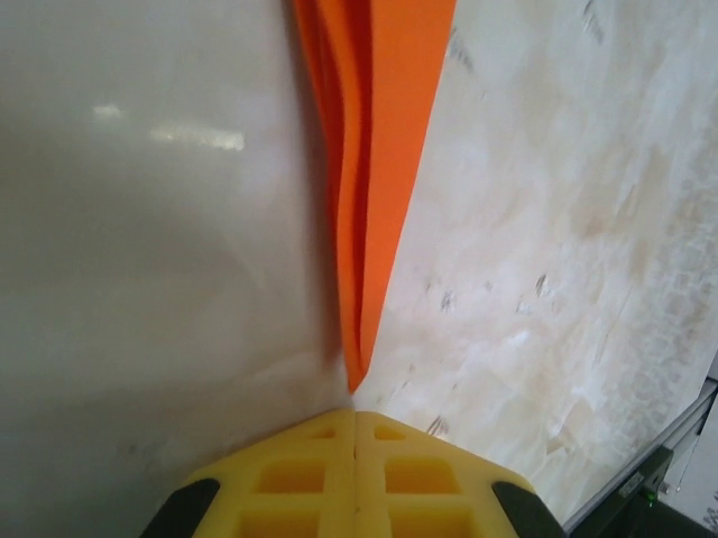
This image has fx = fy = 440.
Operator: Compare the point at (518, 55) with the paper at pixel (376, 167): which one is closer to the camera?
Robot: Going with the paper at pixel (376, 167).
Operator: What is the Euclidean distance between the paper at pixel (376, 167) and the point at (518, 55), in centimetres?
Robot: Estimated: 5.3 centimeters.
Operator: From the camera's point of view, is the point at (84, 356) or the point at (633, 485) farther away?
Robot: The more distant is the point at (633, 485).
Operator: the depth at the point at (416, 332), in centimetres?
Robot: Looks like 10.0 centimeters.
